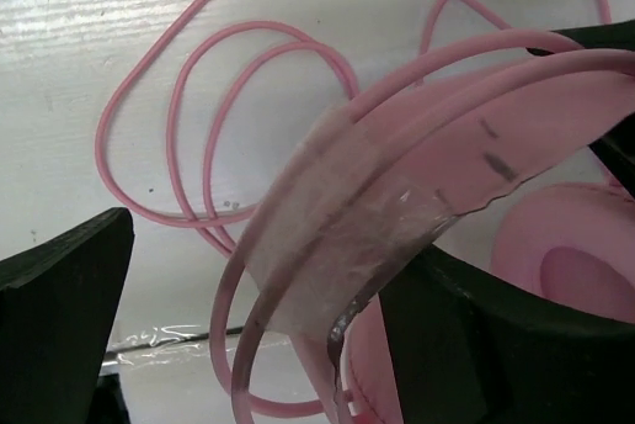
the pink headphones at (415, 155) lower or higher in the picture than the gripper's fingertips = higher
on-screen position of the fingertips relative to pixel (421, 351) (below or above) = above
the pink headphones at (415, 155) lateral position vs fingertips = 0.041 m to the right
